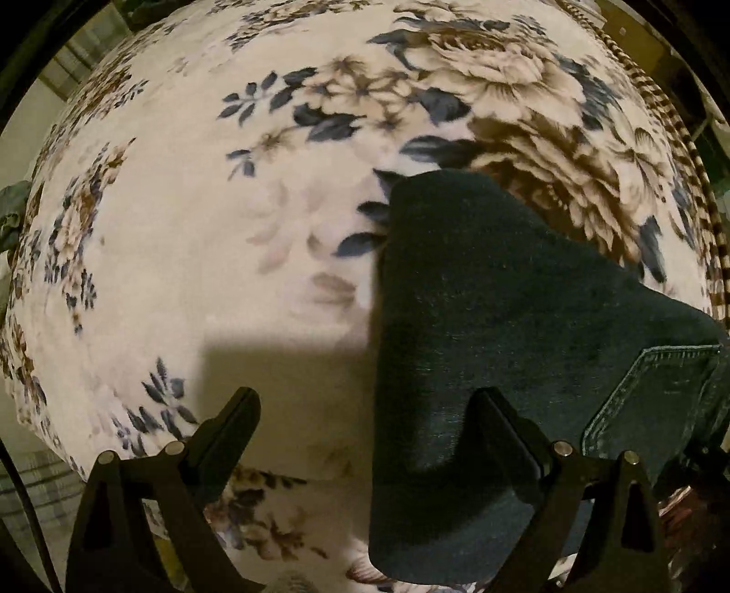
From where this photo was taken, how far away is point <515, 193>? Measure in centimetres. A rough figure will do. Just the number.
14

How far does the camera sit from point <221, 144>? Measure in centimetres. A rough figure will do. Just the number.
16

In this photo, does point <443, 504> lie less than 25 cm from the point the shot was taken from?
yes

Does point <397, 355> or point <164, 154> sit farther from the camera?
point <164, 154>

